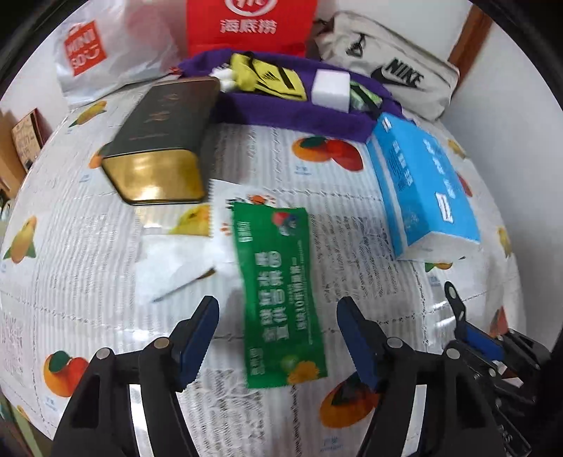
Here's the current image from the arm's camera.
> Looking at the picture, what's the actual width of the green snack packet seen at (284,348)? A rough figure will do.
approx. 4 cm
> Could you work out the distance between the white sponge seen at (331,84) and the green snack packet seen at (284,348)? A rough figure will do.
approx. 31 cm
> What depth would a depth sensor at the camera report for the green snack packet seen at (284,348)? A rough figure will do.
approx. 13 cm
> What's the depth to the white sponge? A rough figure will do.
approx. 23 cm
